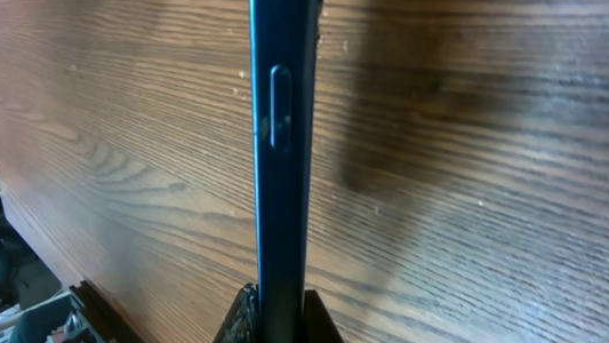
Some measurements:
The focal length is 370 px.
**Depth comparison between pixel [517, 256] and pixel [240, 209]: which is farther? Answer in a sentence.**
Pixel [240, 209] is further.

**Please report the distance between the lens and pixel [182, 30]. Tell me briefly.**
217 millimetres, roughly.

**Which one is deeper in the image, pixel [17, 6] or pixel [576, 135]? Tell me briefly.**
Looks like pixel [17, 6].

**Estimate the camera's range to pixel [162, 191]. Tell me briefly.**
Somewhere near 277 millimetres.

**How far away from the viewer does pixel [529, 257] sit? Tell me briefly.**
Roughly 127 millimetres.

